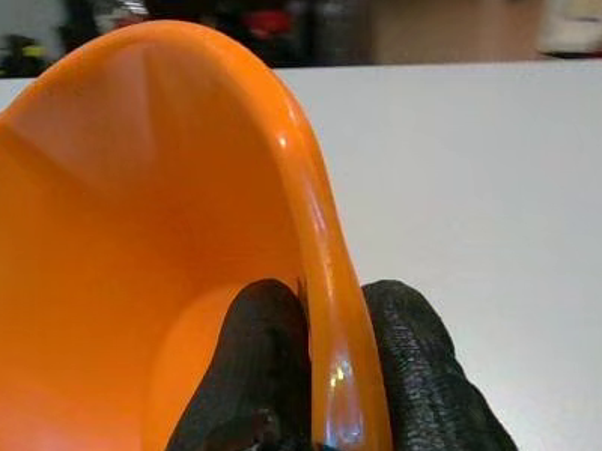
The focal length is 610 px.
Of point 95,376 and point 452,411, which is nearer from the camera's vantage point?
point 452,411

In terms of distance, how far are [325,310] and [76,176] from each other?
4.30 inches

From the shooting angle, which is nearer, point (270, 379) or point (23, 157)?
point (270, 379)

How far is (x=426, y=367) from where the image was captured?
0.07 m

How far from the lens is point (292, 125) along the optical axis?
0.08 meters

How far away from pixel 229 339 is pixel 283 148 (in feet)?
0.08

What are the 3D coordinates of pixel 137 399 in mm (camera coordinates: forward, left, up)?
(169, 46, -49)

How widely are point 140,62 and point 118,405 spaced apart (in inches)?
3.92

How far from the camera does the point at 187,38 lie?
0.10 meters

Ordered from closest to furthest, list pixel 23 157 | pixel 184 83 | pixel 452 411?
1. pixel 452 411
2. pixel 184 83
3. pixel 23 157

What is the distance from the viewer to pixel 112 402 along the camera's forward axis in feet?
0.56

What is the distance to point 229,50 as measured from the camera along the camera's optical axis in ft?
0.31

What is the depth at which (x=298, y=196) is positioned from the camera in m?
0.07

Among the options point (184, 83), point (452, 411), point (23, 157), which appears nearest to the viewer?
point (452, 411)

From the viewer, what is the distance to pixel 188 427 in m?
0.07

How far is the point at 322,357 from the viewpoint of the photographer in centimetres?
6.6

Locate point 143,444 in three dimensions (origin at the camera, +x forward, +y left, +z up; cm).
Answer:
(16.6, 4.4, -6.1)

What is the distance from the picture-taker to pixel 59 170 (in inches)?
6.16

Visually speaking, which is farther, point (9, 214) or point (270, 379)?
point (9, 214)

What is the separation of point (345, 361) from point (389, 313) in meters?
0.01

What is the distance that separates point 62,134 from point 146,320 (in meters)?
0.05

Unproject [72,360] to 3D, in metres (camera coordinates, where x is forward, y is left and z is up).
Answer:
(0.171, 0.065, -0.038)
